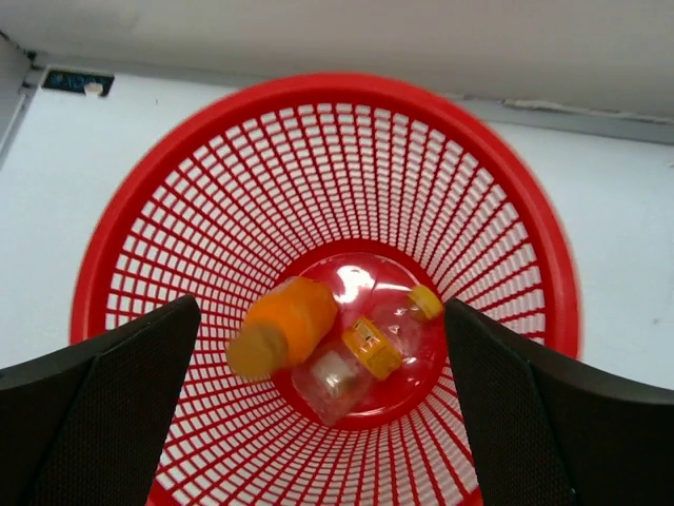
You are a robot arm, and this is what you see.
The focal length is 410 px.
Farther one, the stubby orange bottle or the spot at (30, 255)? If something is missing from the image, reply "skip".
The spot at (30, 255).
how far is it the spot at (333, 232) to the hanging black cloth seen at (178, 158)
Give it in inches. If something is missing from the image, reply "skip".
skip
